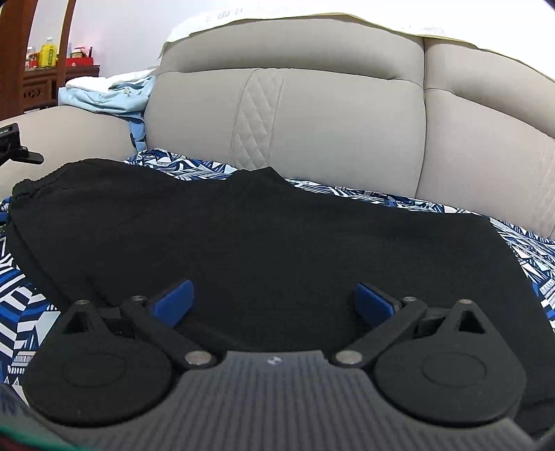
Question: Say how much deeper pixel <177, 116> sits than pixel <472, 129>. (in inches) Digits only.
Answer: 6.6

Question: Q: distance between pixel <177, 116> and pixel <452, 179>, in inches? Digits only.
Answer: 24.2

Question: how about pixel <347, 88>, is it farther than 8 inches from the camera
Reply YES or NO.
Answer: YES

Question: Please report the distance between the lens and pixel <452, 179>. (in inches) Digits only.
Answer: 16.3

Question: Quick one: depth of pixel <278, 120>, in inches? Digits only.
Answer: 18.7

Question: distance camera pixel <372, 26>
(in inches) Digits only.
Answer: 16.6

